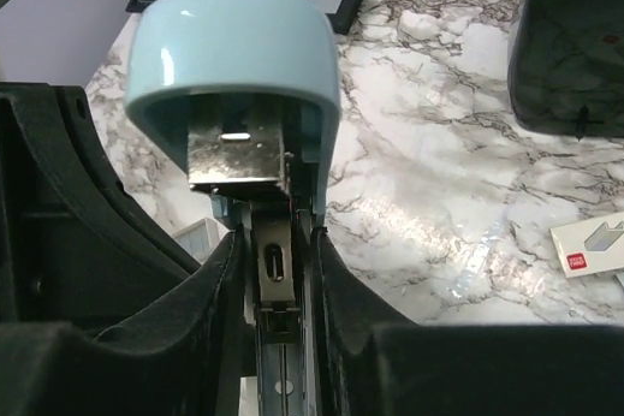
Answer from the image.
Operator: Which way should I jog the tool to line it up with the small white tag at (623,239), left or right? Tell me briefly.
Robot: For the small white tag at (623,239), it's right.
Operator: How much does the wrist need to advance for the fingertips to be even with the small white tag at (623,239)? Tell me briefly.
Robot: Roughly 5.9 cm.
